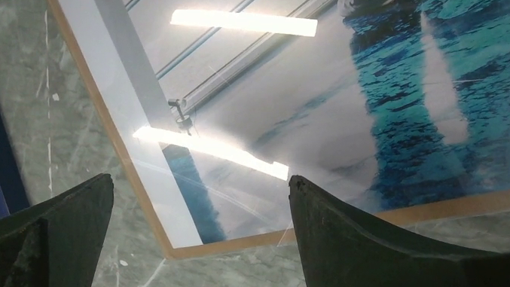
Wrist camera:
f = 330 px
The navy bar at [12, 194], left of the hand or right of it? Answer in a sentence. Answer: That's left.
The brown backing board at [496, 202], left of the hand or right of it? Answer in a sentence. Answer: That's right.
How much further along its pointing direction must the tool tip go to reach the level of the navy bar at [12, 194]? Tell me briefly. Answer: About 0.070 m, forward only.
